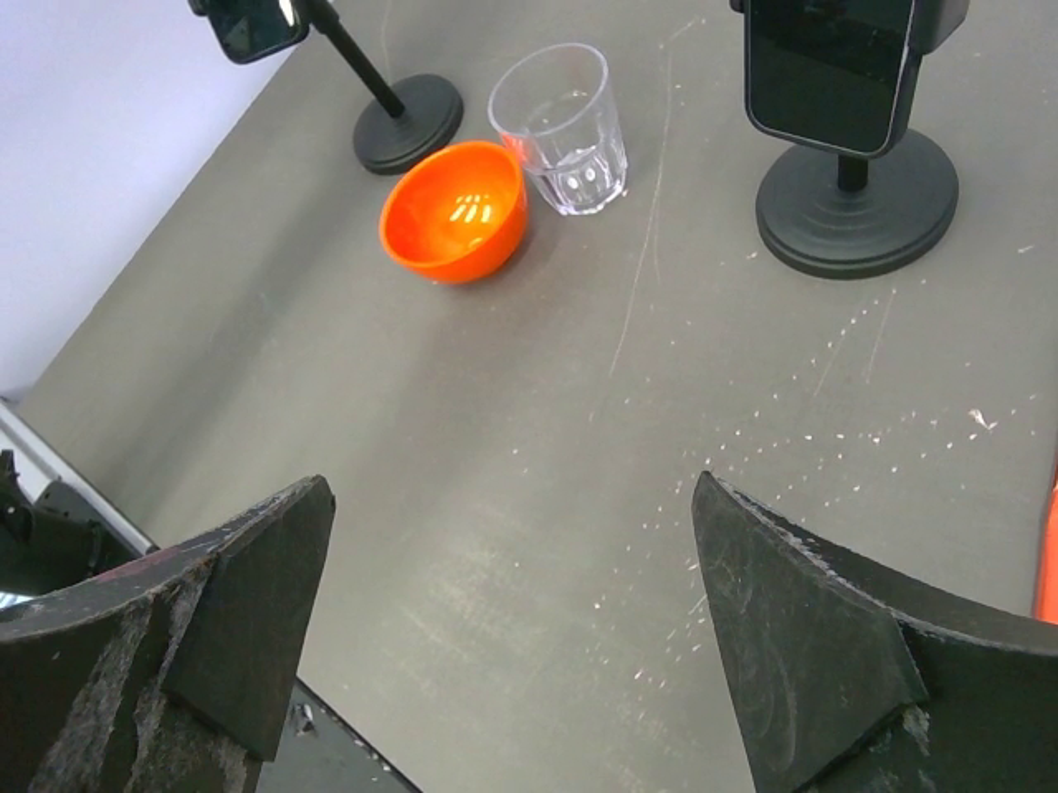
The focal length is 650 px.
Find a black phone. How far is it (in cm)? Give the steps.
Pixel: (252, 28)
Opposite edges: (214, 32), (308, 32)
Size in the image = 308 − 214 = 94 px
Actual size ≈ 6.9 cm
Depth = focal length × actual size ÷ size in the image = 650 × 6.9 ÷ 94 = 47.7 cm
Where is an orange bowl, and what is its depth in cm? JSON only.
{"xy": [453, 215], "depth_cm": 49.0}
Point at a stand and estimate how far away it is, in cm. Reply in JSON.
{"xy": [862, 222], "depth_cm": 38.0}
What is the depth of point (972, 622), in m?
0.07
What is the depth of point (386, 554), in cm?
42.4
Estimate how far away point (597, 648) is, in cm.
35.0
